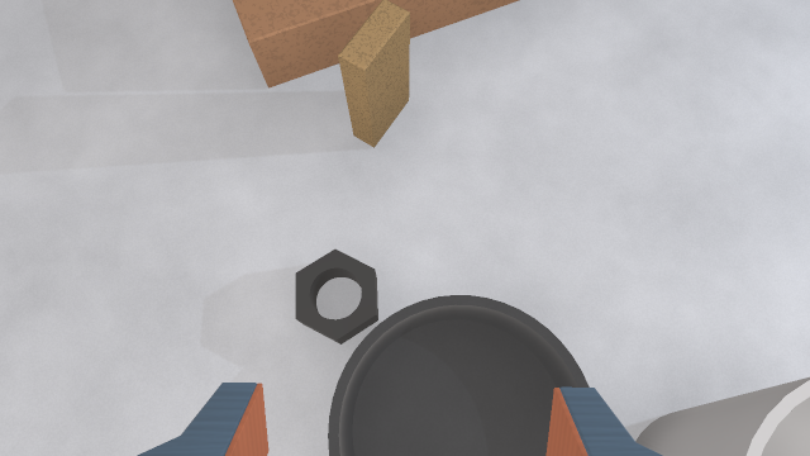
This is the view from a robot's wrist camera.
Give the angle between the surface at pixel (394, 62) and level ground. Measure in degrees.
90

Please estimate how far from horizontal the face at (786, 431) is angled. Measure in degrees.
82

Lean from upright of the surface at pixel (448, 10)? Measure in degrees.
0

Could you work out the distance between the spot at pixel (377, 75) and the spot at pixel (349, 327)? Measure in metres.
0.098

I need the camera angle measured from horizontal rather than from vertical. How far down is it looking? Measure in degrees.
72

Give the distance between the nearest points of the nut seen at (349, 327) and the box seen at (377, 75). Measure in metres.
0.056

